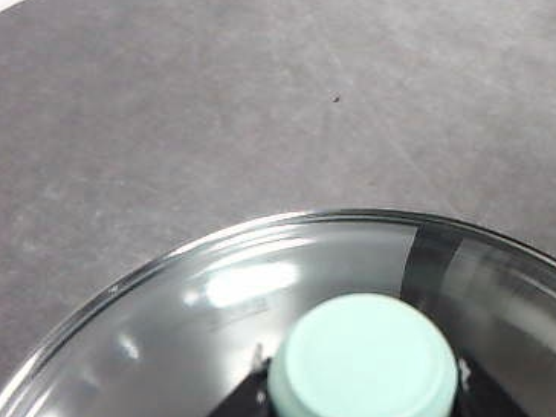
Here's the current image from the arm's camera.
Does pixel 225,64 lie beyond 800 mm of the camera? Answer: no
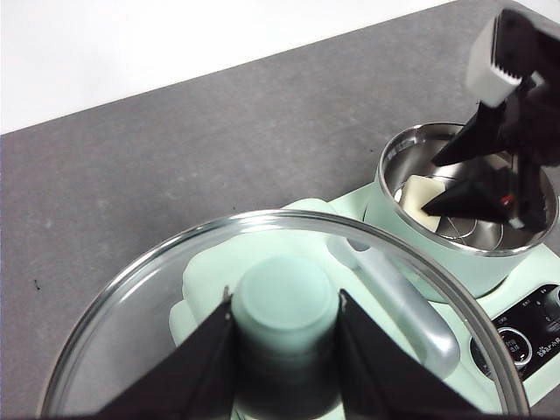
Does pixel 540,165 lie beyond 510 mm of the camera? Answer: no
